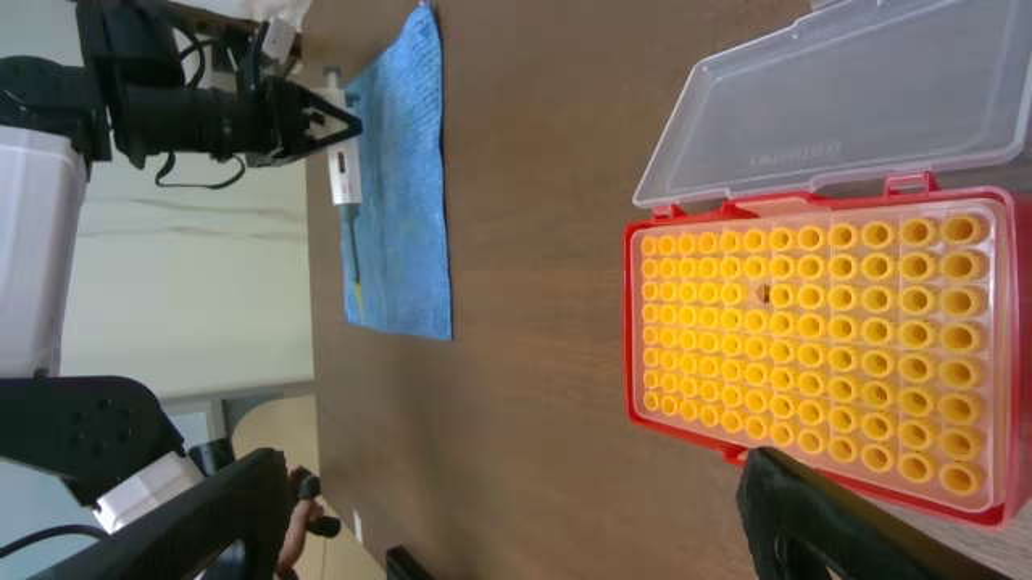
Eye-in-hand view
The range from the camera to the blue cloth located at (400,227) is 557 mm.
